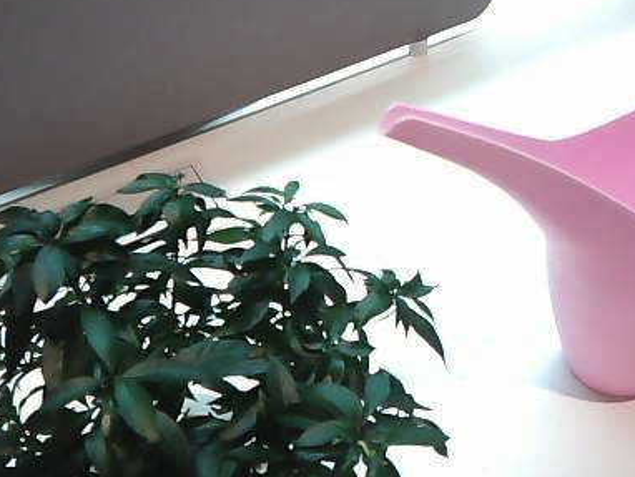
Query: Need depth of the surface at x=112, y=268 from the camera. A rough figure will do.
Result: 11 inches
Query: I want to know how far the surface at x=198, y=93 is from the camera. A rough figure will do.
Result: 32 inches
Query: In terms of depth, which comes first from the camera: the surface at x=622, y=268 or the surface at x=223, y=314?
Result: the surface at x=223, y=314
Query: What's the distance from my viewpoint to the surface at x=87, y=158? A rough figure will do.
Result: 31 inches
